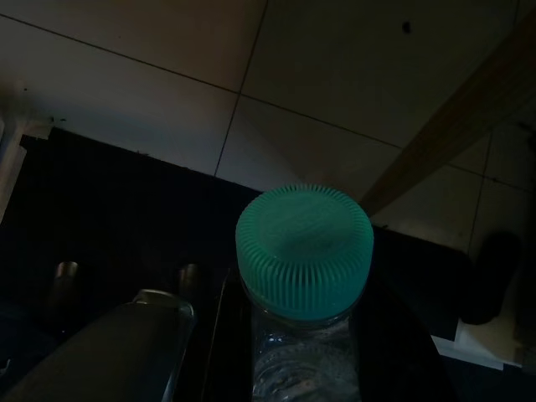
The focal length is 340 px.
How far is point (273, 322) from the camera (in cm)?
7.5
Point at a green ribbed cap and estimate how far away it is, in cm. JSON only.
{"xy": [306, 238], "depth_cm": 6.3}
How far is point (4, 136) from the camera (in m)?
0.585
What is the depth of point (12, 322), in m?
0.558
